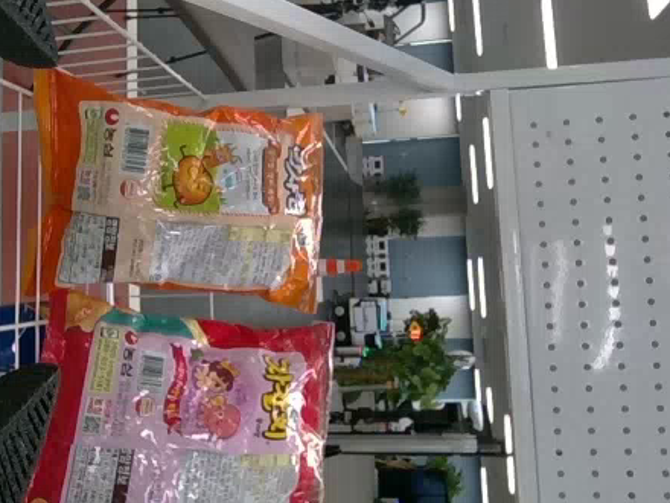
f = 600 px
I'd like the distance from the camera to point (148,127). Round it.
roughly 42 centimeters
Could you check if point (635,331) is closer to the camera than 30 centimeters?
no
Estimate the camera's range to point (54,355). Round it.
roughly 42 centimeters
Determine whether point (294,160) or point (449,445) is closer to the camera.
point (294,160)
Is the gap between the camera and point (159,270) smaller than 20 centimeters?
no
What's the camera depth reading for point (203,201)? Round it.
roughly 45 centimeters
